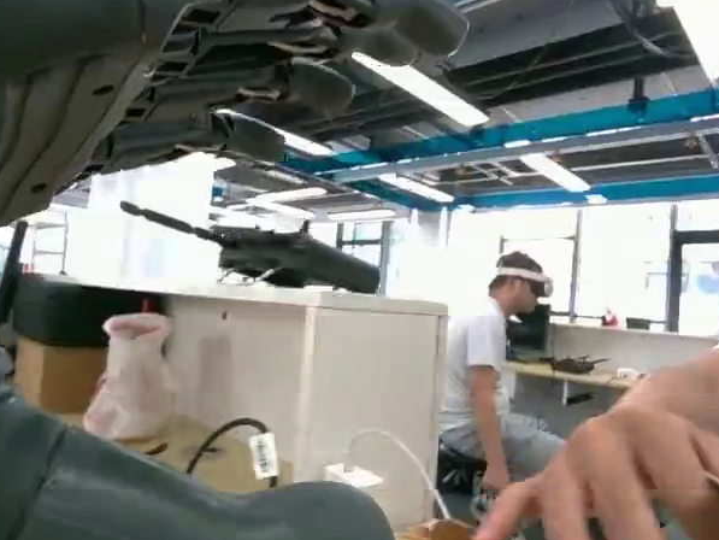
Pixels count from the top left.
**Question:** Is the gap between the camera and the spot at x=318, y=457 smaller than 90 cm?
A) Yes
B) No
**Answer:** A

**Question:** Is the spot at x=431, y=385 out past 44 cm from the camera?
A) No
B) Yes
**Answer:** B

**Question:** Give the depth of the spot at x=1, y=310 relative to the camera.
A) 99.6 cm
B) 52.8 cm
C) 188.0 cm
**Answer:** A

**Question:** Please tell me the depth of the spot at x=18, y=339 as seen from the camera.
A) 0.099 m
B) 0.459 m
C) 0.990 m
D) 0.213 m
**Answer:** C

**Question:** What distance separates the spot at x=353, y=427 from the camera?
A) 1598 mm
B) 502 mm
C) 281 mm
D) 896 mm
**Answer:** B

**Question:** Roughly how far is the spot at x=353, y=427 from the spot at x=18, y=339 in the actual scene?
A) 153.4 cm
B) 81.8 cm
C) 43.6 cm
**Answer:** B

